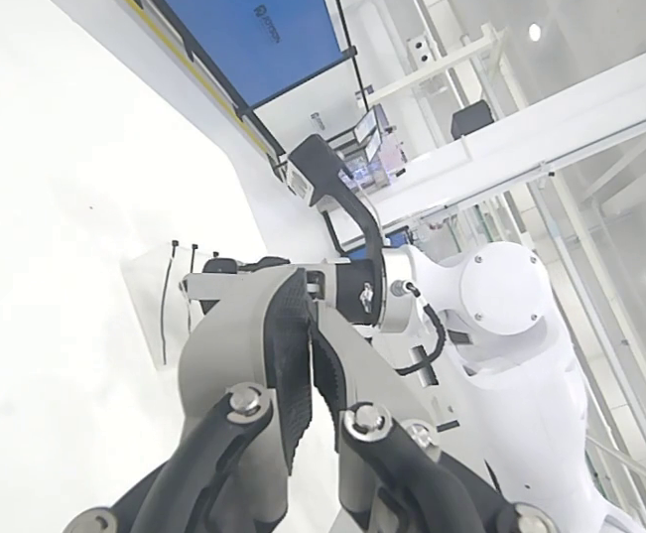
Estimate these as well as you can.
**What distance is there between point (x=115, y=426) and point (x=182, y=492)? Measure in centimeters. No need to be exact.**
about 24 cm

**Camera distance of point (x=437, y=506)? Measure in centimeters. No need to be exact.**
about 7 cm

**what is distance of point (x=148, y=446) to the camera
Measure in centimeters. No need to be exact.**
about 29 cm

